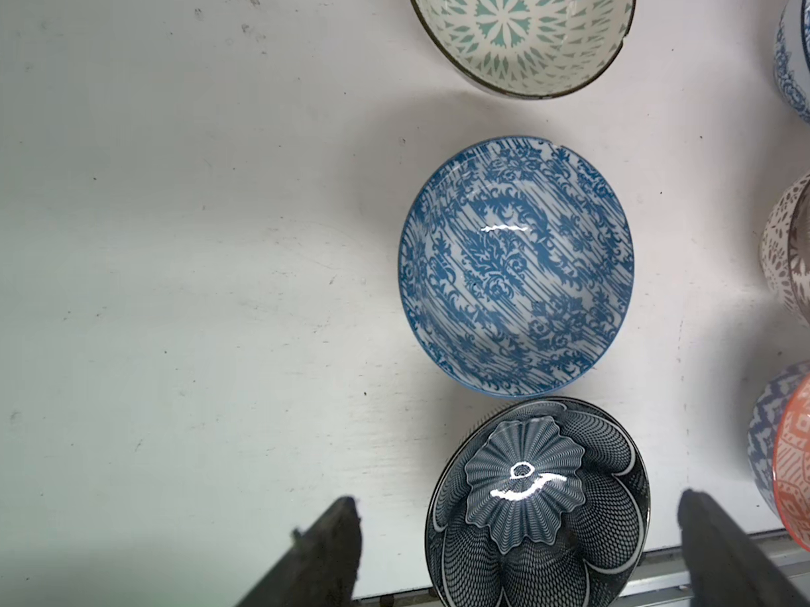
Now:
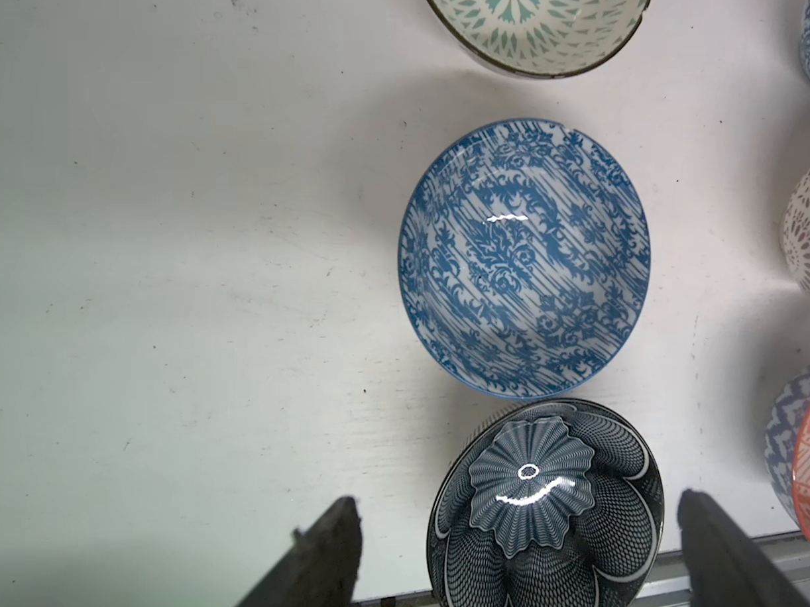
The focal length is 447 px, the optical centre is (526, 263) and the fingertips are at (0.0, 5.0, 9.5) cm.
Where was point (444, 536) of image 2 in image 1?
[441, 529]
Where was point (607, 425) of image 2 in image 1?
[596, 423]
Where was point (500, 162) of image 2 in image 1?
[493, 175]
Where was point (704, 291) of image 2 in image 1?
[688, 297]
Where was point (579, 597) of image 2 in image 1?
[571, 589]
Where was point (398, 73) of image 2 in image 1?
[397, 94]
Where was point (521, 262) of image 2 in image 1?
[513, 269]
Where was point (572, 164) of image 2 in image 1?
[560, 177]
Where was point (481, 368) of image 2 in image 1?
[476, 369]
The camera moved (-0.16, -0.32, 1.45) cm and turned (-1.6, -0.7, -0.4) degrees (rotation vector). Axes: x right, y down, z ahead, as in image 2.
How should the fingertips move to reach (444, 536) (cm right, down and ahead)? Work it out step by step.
In image 1: (441, 529)
Lens distortion: small
With the camera's turn undone = (441, 529) rotated by (1.6, 0.7, 0.4) degrees = (446, 511)
Disparity in y = 511 - 536 = -25 px
Pixels from centre = 511 - 263 = 248 px
Depth = (focal length × move down - pixels from centre × move ahead) / disparity = (447 × (-0.32) - 248 × 1.45) / (-25) = (-143.04 - 359.6) / (-25) = -502.64 / (-25) = 20.1 cm
Right of the camera ≈ -3.7 cm
Down from the camera ≈ 11.5 cm
From the fingertips = (right, down, depth) - fingertips = (-3.7, 11.5, 20.1) - (0.0, 5.0, 9.5) = (-3.7, 6.5, 10.6) cm
Between the fingers? no
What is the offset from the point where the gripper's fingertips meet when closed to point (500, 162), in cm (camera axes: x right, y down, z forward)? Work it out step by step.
In image 1: (493, 175)
Lens distortion: small
With the camera's turn undone = (493, 175) rotated by (1.6, 0.7, 0.4) degrees = (499, 162)
Disparity in x = 499 - 500 = -1 px, too small to triangulate
Depth ≈ 22.3 cm
Right of the camera ≈ -1.3 cm
Down from the camera ≈ -4.7 cm
From the fingertips = (right, down, depth) - fingertips = (-1.3, -4.7, 22.3) - (0.0, 5.0, 9.5) = (-1.3, -9.7, 12.8) cm
Between the fingers? no
